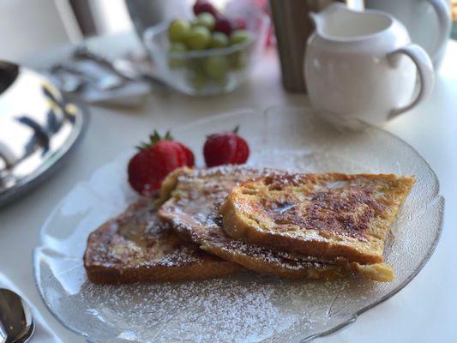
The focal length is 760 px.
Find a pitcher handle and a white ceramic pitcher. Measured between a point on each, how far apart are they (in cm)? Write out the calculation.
Pitcher handle: at (422, 73), depth ≈ 56.2 cm
White ceramic pitcher: at (364, 67), depth ≈ 56.8 cm
Offset in the image plane ≈ 4.2 cm
Depth offset = 56.8 - 56.2 = 0.6 cm
Straight-line distance = √(offset in the image plane² + depth offset²) = √(4.2² + 0.6²) = 4.2 cm
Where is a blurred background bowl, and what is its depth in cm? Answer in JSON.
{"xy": [207, 61], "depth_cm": 68.5}
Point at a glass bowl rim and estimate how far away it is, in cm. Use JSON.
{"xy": [198, 52], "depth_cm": 68.0}
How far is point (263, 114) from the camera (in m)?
0.636
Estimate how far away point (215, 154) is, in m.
0.590
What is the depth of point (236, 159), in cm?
58.8
